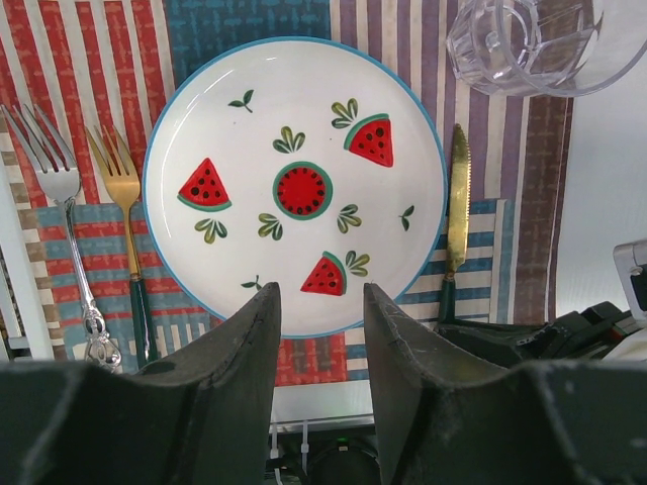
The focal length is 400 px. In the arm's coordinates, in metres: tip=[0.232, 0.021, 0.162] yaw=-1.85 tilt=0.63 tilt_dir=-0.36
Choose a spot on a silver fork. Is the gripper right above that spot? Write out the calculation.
Silver fork: pixel (57, 174)
Spot straight below the gripper: (312, 220)
Gap right in the image ≈ -0.173 m
Gap up in the image ≈ 0.037 m
Image right, in the arm's axes = (cos(yaw), sin(yaw)) = (cos(-1.85), sin(-1.85)) = (-0.276, -0.961)
Image up, in the arm's axes = (-sin(yaw), cos(yaw)) = (0.961, -0.276)
Move = gap right × image right + gap up × image up = -0.173 × (-0.276, -0.961) + 0.037 × (0.961, -0.276) = (0.083, 0.156) m
New position = tip + move = (0.232, 0.021) + (0.083, 0.156) = (0.315, 0.177) m
Distance to move = √(0.083² + 0.156²) = 0.177 m
Lined up (within 0.02 m)? 0.177 ≥ 0.02, so no
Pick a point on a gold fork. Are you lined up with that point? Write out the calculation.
Gold fork: pixel (119, 177)
Spot straight below the gripper: (312, 220)
Gap right in the image ≈ -0.132 m
Gap up in the image ≈ 0.033 m
Image right, in the arm's axes = (cos(yaw), sin(yaw)) = (cos(-1.85), sin(-1.85)) = (-0.276, -0.961)
Image up, in the arm's axes = (-sin(yaw), cos(yaw)) = (0.961, -0.276)
Move = gap right × image right + gap up × image up = -0.132 × (-0.276, -0.961) + 0.033 × (0.961, -0.276) = (0.068, 0.118) m
New position = tip + move = (0.232, 0.021) + (0.068, 0.118) = (0.300, 0.139) m
Distance to move = √(0.068² + 0.118²) = 0.136 m
Lined up (within 0.02 m)? 0.136 ≥ 0.02, so no
